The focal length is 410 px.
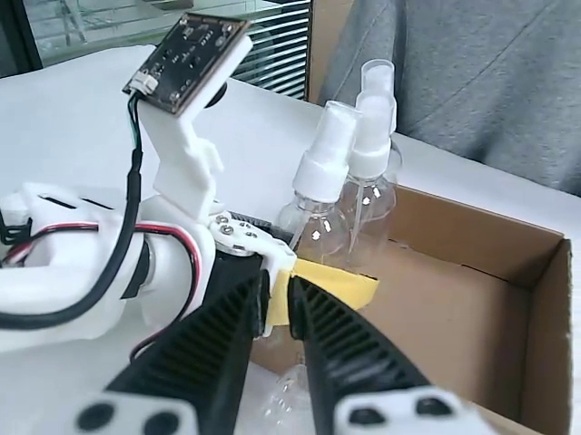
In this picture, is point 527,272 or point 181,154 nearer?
point 181,154

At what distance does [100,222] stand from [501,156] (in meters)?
0.402

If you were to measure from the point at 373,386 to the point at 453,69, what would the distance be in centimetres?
39.9

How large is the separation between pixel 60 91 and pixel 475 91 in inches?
19.27

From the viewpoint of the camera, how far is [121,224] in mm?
141

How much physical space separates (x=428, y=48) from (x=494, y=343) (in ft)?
0.969

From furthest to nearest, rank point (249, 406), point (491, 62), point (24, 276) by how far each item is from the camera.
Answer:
point (491, 62) > point (249, 406) > point (24, 276)

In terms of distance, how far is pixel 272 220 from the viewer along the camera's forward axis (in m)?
0.361

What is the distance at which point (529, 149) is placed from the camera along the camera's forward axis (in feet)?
1.319

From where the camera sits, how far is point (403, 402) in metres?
0.075

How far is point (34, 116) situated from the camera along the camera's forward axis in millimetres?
464

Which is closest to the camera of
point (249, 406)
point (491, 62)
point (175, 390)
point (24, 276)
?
point (175, 390)

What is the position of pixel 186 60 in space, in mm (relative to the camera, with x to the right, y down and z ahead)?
(-36, -51, 133)

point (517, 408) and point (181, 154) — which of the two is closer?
point (181, 154)

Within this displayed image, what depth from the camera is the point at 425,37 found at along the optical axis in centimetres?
41.5

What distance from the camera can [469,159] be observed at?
0.448 metres

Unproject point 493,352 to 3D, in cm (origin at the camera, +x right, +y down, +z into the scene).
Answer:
(12.5, 8.7, 26.3)

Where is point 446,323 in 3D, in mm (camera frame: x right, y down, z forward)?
(100, 72, 279)

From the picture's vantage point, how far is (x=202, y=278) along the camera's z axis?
0.468 feet

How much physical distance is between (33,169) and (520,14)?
461 millimetres

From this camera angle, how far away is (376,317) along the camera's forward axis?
0.277 meters

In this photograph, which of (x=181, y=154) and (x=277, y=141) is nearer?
(x=181, y=154)

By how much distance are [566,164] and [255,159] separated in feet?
1.005
